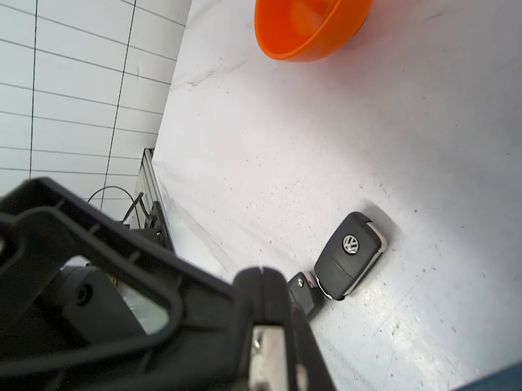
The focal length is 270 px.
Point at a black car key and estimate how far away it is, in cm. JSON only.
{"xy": [356, 246], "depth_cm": 19.2}
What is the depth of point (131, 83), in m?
0.671
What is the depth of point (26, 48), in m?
0.547
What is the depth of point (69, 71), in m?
0.601
